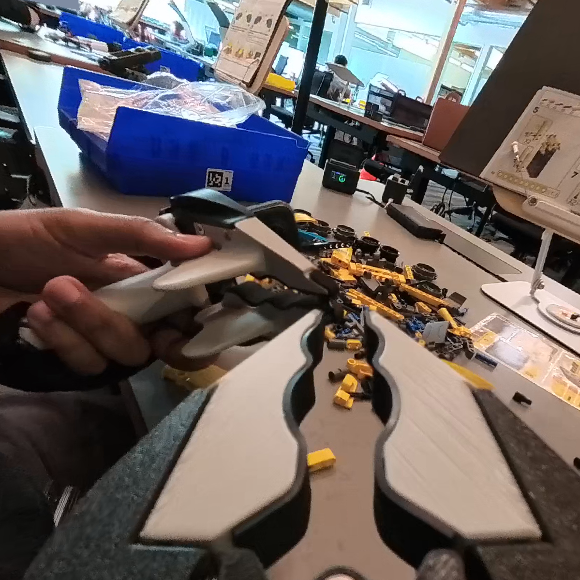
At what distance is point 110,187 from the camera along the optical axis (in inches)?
22.64

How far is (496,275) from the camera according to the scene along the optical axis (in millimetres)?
648

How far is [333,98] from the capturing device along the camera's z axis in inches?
177.80

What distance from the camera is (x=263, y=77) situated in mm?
1361

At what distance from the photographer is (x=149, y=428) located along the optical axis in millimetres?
232

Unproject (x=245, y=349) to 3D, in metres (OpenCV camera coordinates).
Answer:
(-0.033, 0.050, 0.311)

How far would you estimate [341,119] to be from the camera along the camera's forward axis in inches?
127.22

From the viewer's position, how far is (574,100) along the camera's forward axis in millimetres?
476

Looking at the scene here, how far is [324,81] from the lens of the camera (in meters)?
4.847

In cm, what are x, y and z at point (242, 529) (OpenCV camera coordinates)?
(-0.8, 4.0, 6.1)

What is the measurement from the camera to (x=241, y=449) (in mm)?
78

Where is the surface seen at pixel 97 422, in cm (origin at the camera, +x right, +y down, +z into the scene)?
(-16.2, 11.7, 34.9)
